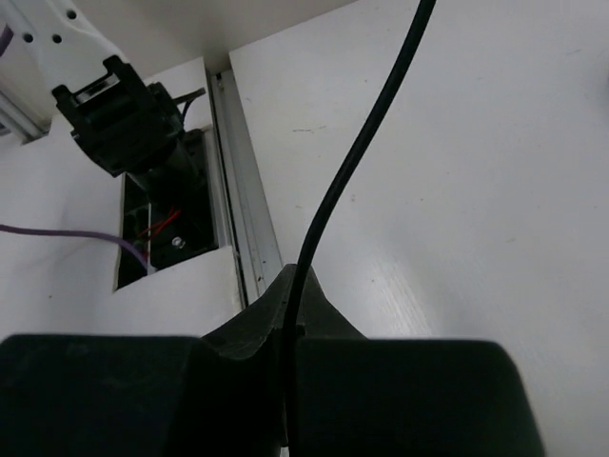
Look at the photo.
Which is at less depth: the point at [547, 404] or the point at [344, 286]?
Answer:
the point at [547, 404]
Find the distance between the point at [44, 23] and the camera. Roughly is fine.
Answer:
28 cm
Judging from the image, how far is the point at [344, 286] from the point at [547, 404]? Roughly is fine.
Answer:
16 cm
Which one's further back, the point at [149, 106] or the point at [303, 314]?
Answer:
the point at [149, 106]
Determine whether the point at [492, 114] is located at a distance greater than 50 cm from the camera.
Answer:
no
For this image, is the point at [259, 165] less than 20 cm away from the camera?
Answer:
no
